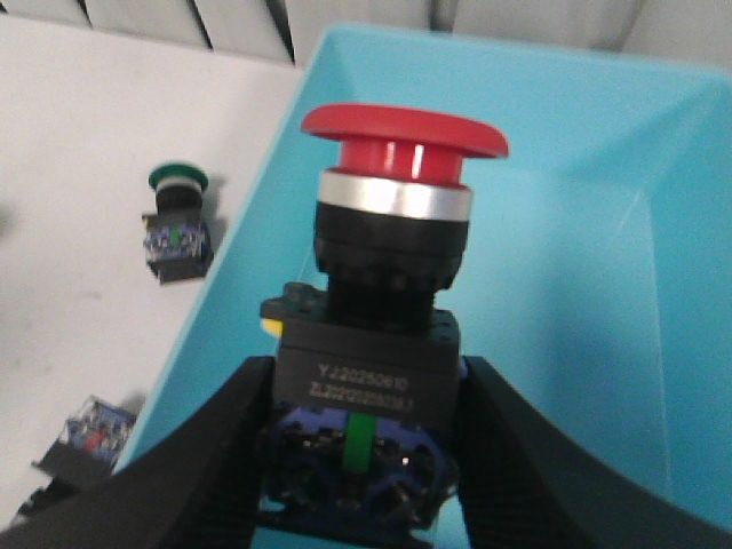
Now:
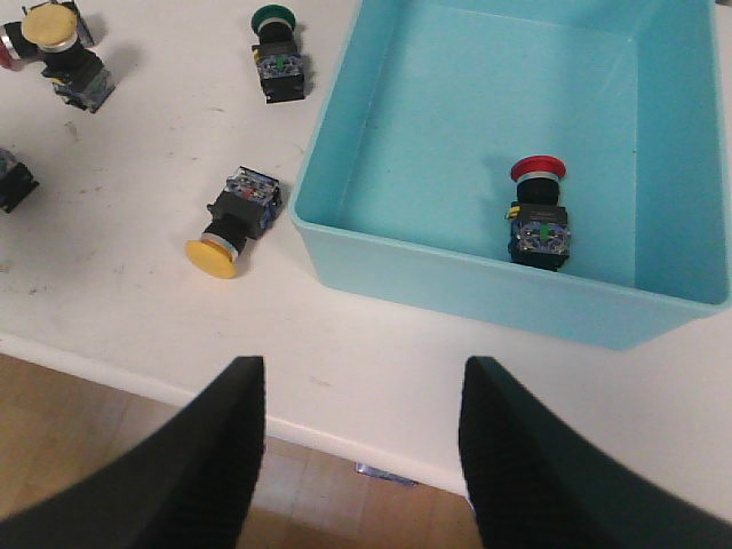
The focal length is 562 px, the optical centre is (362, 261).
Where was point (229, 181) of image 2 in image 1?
[70, 422]
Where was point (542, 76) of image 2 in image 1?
[524, 246]
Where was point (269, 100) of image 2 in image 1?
[162, 280]
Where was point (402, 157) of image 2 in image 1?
hidden
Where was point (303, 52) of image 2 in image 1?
[219, 213]
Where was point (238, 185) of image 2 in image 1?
[82, 429]
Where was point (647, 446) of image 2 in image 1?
out of view
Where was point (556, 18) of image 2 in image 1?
[540, 170]
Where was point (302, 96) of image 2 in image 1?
[207, 276]
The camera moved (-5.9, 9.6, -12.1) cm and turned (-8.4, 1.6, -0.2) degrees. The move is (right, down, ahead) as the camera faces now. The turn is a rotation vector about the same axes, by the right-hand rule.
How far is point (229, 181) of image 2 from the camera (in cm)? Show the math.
Match in image 1: (70, 422)
Lens distortion: small
Corrected for the turn = (70, 422) rotated by (8.4, -1.6, 0.2) degrees = (59, 337)
Disparity in x = 59 − 229 = -170 px
Pixels from centre = 59 − 362 = -303 px
Depth = (focal length × move right − pixels from centre × move ahead) ÷ disparity = (562 × (-5.9) − (-303) × (-12.1)) ÷ (-170) = (-3315.8 − 3666.3) ÷ (-170) = -6982.1 ÷ (-170) = 41.1 cm
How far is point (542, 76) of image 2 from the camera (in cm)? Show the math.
Match in image 1: (524, 246)
Lens distortion: small
Corrected for the turn = (524, 246) rotated by (8.4, -1.6, 0.2) degrees = (510, 164)
Disparity in y = 164 − 76 = 88 px
Pixels from centre = 164 − 261 = -97 px
Depth = (focal length × move down − pixels from centre × move ahead) ÷ disparity = (562 × 9.6 − (-97) × (-12.1)) ÷ 88 = (5395.2 − 1173.7) ÷ 88 = 4221.5 ÷ 88 = 48.0 cm
